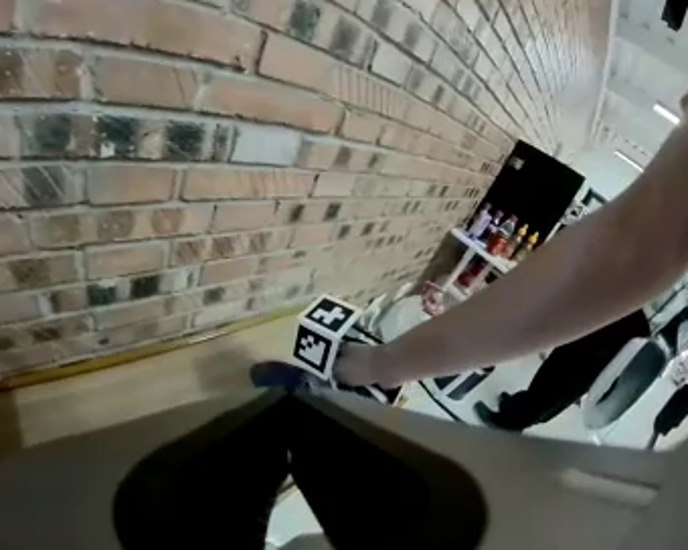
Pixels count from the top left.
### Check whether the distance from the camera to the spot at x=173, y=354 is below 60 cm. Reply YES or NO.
YES.

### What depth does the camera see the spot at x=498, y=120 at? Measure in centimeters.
93.2 cm from the camera.

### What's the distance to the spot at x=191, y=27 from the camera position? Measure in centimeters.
21.4 cm, roughly.

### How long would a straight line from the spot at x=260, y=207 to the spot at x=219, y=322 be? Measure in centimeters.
28.3 cm or so.

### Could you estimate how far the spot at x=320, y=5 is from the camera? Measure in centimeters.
Close to 28.8 cm.

